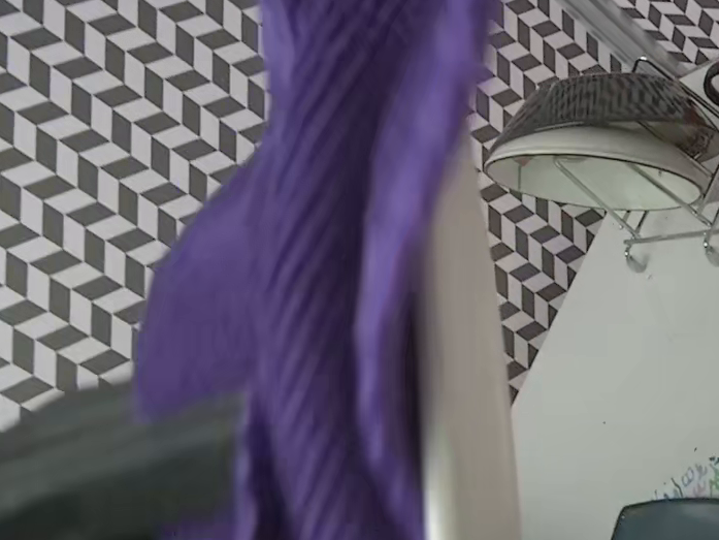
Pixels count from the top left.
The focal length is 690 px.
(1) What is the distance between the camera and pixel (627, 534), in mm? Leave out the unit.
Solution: 404
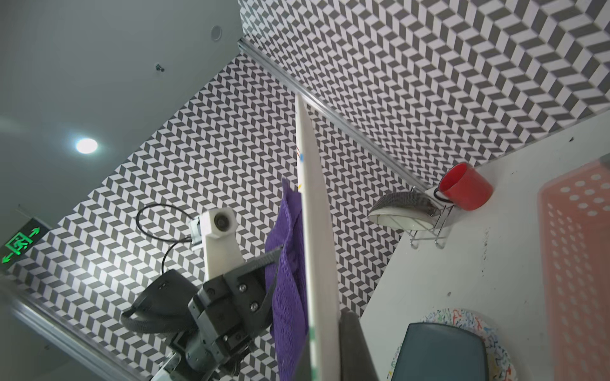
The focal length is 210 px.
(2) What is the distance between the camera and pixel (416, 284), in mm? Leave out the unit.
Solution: 535
